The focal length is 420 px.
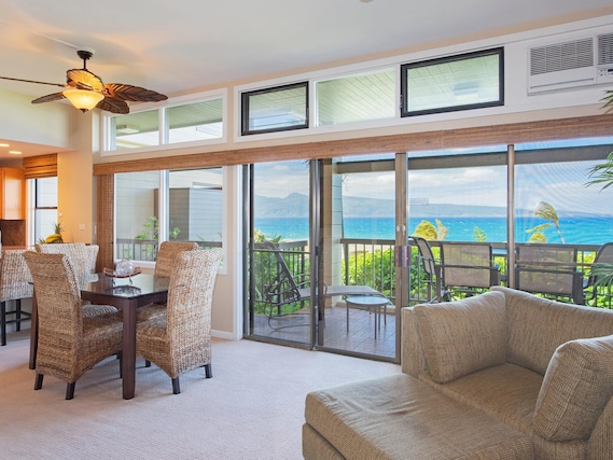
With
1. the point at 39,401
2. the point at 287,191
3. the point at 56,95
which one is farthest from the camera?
the point at 287,191

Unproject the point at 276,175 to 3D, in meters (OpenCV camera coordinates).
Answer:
(-0.34, -0.61, 4.62)

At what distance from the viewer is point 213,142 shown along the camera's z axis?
481cm

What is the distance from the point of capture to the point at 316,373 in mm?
3657

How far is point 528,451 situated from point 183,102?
15.9 ft

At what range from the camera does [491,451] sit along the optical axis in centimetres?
157

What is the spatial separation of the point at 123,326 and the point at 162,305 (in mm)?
1007

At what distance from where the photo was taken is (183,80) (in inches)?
185

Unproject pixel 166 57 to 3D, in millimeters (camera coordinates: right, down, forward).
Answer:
(-1371, -1686, 4041)

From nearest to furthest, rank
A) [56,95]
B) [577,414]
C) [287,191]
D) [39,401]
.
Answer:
[577,414] < [39,401] < [56,95] < [287,191]

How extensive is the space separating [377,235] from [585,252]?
5.60 ft

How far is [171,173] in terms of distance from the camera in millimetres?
5353

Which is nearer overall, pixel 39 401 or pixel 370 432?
pixel 370 432

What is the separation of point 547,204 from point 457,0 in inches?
68.9

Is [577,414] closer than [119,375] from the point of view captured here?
Yes

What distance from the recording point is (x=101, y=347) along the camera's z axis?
10.4 feet

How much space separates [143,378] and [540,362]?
292 centimetres

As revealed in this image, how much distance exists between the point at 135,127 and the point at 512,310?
5039 millimetres

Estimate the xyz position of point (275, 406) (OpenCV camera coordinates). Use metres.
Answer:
(-0.23, 1.27, 2.98)

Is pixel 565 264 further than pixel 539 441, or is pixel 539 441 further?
pixel 565 264

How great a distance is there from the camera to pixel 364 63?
405 cm

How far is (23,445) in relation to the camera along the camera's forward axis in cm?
240

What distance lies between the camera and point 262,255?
186 inches
